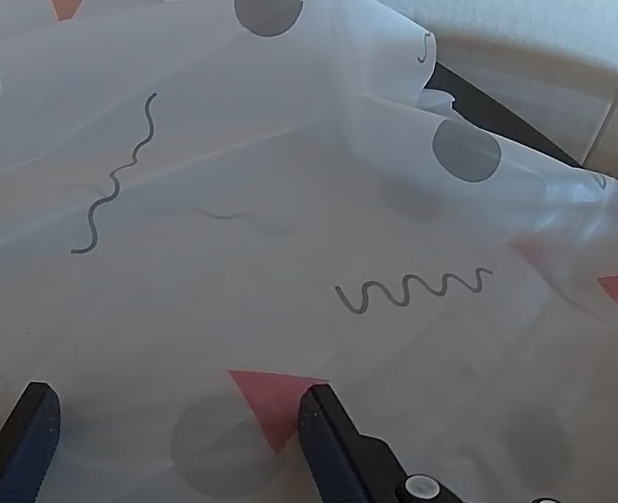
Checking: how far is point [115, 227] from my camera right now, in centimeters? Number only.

15

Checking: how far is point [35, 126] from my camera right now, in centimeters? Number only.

17

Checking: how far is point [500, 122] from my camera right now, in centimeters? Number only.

32

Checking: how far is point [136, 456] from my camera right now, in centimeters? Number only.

10

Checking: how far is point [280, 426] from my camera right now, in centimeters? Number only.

12

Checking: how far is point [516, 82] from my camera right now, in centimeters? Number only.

37

